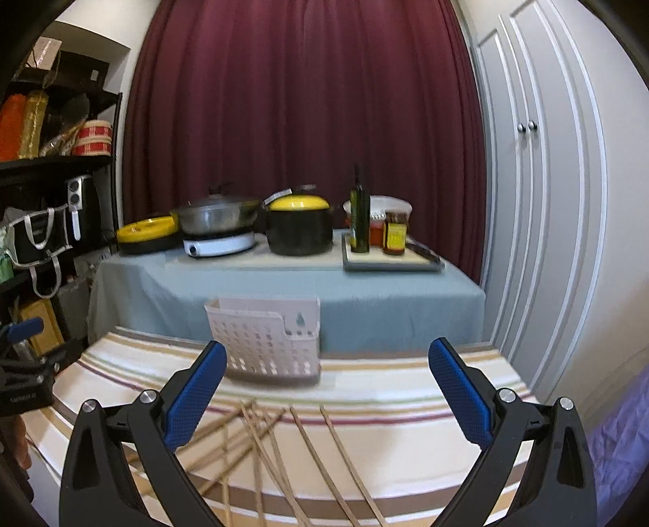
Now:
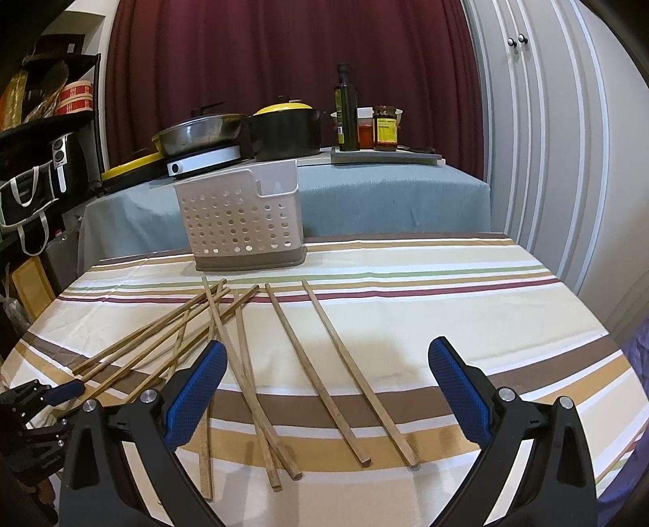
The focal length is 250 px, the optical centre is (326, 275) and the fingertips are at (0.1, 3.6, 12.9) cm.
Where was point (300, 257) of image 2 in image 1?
[316, 378]
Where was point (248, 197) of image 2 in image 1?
[277, 335]
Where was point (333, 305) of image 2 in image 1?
[345, 431]
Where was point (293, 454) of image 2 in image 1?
out of view
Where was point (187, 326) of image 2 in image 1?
[229, 439]
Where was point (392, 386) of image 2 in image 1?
[386, 495]
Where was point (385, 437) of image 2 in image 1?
[379, 525]
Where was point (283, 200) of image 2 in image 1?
[307, 343]
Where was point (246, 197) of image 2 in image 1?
[275, 335]
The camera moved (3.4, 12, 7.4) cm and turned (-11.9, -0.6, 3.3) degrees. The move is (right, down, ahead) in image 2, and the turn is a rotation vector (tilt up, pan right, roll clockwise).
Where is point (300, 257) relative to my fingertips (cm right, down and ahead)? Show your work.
Match in image 1: (316, 378)
Lens distortion: too large to triangulate
Depth by eye ≈ 36.1 cm
Right of the camera = (x - centre x) · depth / focal length = (300 - 326) · 36.1 / 250 = -3.8 cm
Down from the camera = (y - centre y) · depth / focal length = (257 - 275) · 36.1 / 250 = -2.6 cm
From the fingertips = (right, down, depth) - fingertips = (-3.8, -2.6, 36.1) - (0.1, 3.6, 12.9) = (-3.9, -6.2, 23.2) cm
Between the fingers? no
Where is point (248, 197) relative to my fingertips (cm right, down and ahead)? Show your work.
Match in image 1: (277, 335)
Lens distortion: too large to triangulate
Depth by eye ≈ 30.4 cm
Right of the camera ≈ -10.2 cm
Down from the camera ≈ -10.2 cm
From the fingertips = (right, down, depth) - fingertips = (-10.2, -10.2, 30.4) - (0.1, 3.6, 12.9) = (-10.3, -13.8, 17.5) cm
Between the fingers? no
